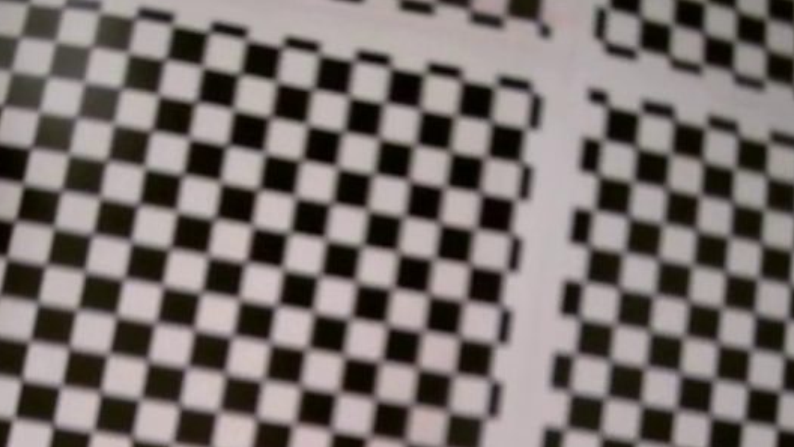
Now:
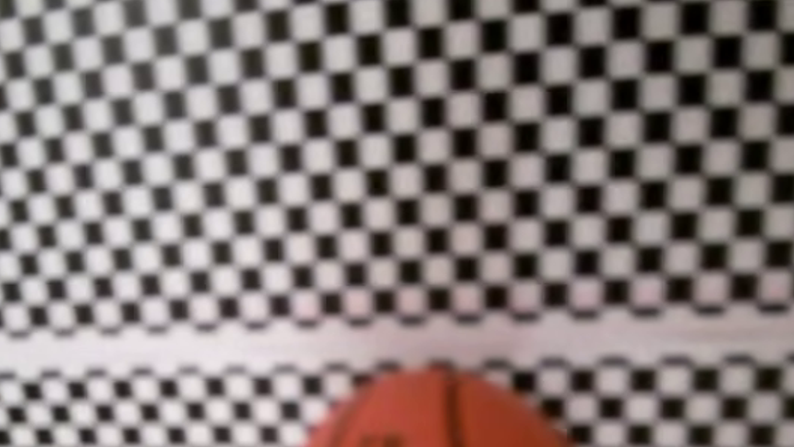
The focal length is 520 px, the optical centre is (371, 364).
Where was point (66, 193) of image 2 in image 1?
out of view
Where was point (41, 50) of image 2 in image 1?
out of view
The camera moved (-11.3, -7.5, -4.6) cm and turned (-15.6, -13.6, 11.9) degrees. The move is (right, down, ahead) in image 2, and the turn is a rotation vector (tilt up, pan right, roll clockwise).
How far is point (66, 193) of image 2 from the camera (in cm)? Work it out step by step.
Same point in image 1: out of view, so can't triangulate
Estimated depth ≈ 12.8 cm
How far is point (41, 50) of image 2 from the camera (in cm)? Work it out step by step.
Same point in image 1: out of view, so can't triangulate
Estimated depth ≈ 12.1 cm
